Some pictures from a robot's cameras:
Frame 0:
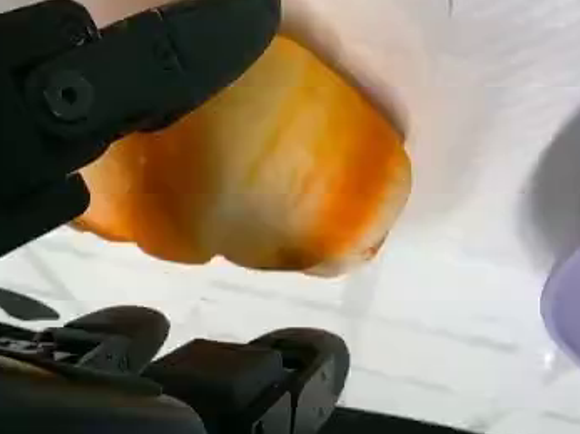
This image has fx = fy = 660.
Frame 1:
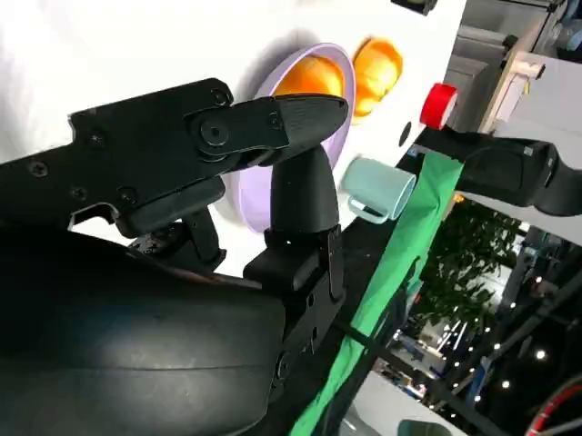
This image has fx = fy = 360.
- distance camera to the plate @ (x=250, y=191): 348 millimeters
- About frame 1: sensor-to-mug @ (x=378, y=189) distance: 550 millimeters
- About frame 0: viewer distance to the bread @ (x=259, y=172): 141 millimeters
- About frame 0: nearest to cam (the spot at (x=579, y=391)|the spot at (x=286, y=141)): the spot at (x=286, y=141)
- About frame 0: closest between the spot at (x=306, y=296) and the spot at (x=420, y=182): the spot at (x=420, y=182)
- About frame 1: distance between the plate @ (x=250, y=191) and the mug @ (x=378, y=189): 267 millimeters
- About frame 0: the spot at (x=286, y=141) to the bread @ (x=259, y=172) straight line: 9 millimeters
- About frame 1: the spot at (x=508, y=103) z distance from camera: 1864 millimeters
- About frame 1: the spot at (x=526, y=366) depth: 4890 millimeters
